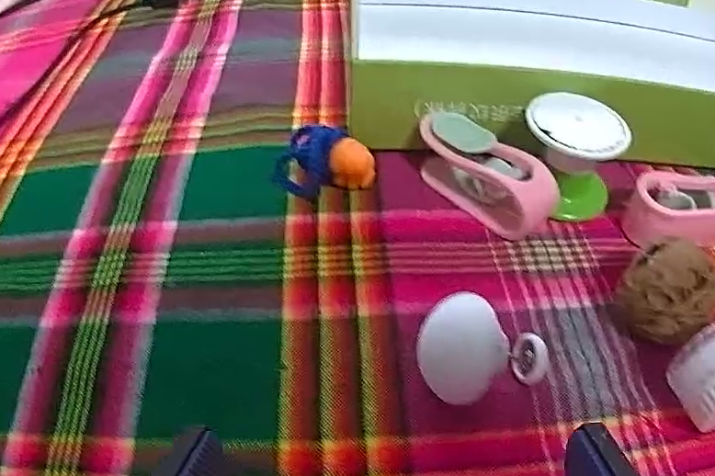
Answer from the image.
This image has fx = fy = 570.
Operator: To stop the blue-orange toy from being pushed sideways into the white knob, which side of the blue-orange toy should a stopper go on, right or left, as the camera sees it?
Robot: Right
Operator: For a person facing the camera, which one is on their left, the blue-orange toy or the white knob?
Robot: The white knob
